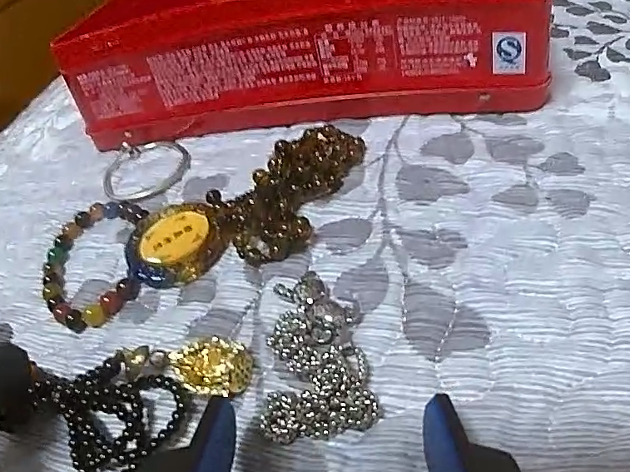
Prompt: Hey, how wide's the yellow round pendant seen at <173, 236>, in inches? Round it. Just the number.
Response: 1

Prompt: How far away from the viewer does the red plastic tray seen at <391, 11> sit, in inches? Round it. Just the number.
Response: 7

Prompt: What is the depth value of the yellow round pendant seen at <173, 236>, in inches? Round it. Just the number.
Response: 7

